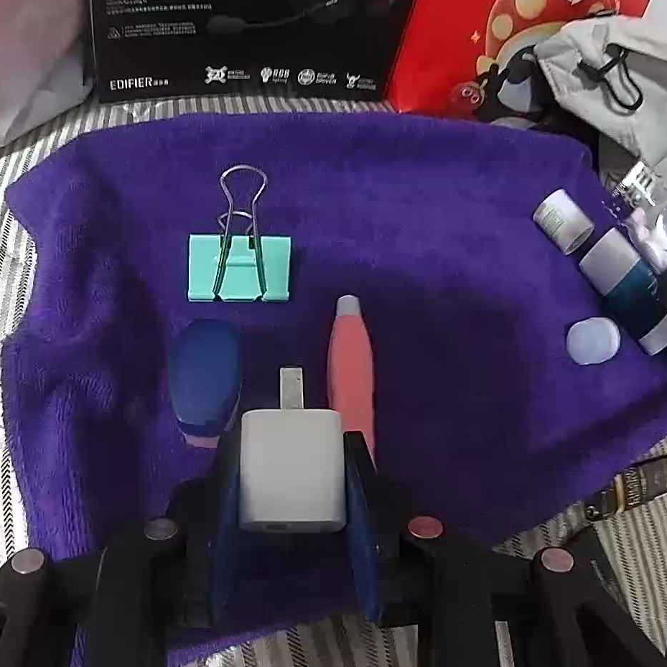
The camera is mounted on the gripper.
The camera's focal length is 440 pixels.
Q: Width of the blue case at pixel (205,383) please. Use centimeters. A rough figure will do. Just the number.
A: 2
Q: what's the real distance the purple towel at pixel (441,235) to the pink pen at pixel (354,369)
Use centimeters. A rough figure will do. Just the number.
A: 11
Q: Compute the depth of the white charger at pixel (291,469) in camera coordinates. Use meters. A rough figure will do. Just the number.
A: 0.10
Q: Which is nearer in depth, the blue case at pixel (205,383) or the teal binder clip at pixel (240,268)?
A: blue case
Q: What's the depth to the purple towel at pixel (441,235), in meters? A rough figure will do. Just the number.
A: 0.22
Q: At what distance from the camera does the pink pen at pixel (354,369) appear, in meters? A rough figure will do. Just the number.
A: 0.16
